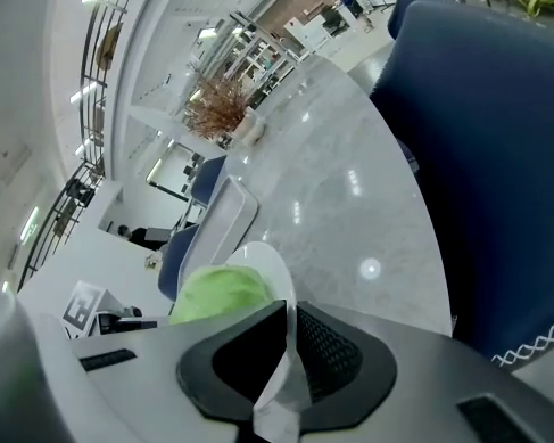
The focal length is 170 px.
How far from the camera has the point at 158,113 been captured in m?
2.353

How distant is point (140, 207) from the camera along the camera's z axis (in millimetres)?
4851

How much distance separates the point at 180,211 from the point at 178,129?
382.9 cm

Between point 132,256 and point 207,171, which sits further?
point 132,256

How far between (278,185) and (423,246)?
22.9 cm

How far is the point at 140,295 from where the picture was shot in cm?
209.2

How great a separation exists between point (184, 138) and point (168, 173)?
4340mm

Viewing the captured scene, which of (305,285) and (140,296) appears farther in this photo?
(140,296)

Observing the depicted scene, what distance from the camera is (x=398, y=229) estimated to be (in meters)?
0.114

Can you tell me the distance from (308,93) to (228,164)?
0.463m

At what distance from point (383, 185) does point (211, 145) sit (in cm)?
331.8

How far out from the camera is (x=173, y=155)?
6130 mm

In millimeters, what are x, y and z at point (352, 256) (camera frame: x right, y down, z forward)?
(65, 31, 139)

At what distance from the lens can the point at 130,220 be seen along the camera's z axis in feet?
14.764

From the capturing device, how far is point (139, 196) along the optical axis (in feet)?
16.119

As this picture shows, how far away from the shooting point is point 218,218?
0.469 m

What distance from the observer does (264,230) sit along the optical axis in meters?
0.261

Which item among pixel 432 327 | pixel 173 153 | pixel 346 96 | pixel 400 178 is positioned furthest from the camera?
pixel 173 153

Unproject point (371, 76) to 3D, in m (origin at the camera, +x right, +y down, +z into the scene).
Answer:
(1.008, -1.605, 1.397)

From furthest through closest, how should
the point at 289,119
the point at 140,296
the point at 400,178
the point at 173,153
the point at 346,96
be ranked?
the point at 173,153 → the point at 140,296 → the point at 289,119 → the point at 346,96 → the point at 400,178

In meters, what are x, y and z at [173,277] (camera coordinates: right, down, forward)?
(-0.417, 0.222, 0.626)

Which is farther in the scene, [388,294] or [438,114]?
[438,114]

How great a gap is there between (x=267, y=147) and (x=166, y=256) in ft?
2.032
